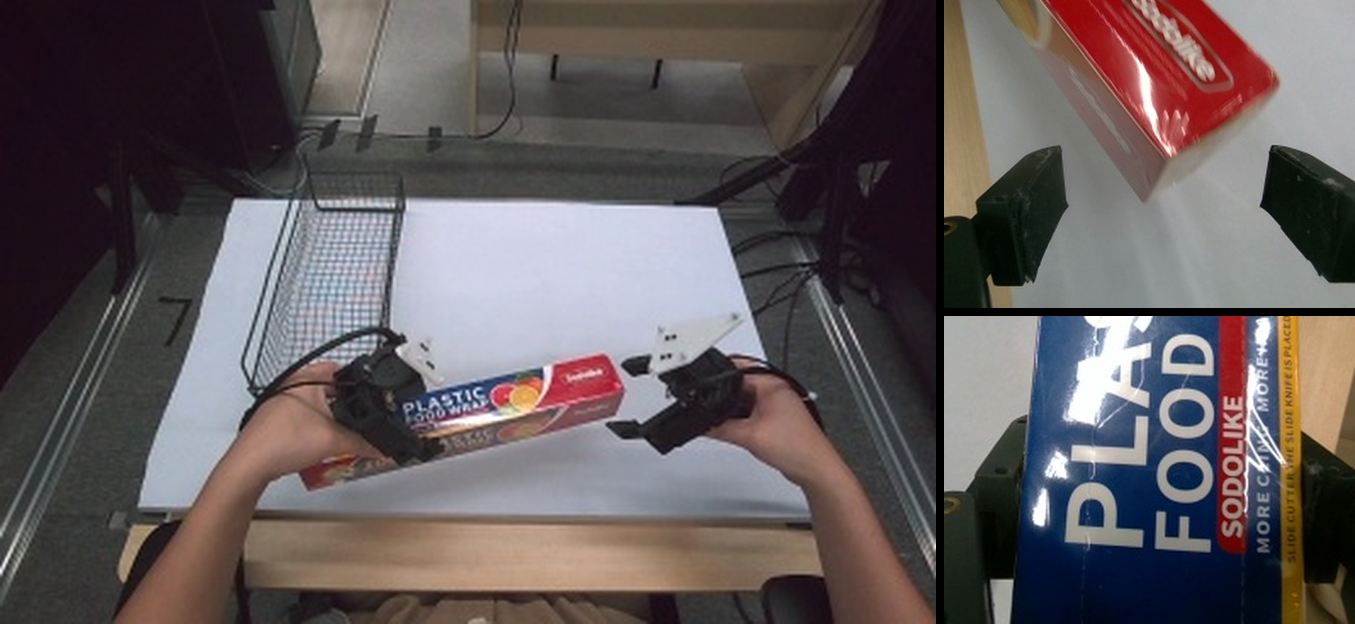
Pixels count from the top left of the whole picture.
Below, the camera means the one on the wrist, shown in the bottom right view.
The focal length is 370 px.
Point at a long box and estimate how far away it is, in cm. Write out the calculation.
Pixel: (1158, 441)
Opposite edges: (1026, 433), (1301, 433)
Span in pixels = 1301 - 1026 = 275 px
Actual span ≈ 5.4 cm
Distance from the camera = focal length × actual span / span in pixels = 370 × 5.4 / 275 = 7.3 cm
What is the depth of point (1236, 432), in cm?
7.1
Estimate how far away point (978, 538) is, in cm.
6.2
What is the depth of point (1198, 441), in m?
0.07
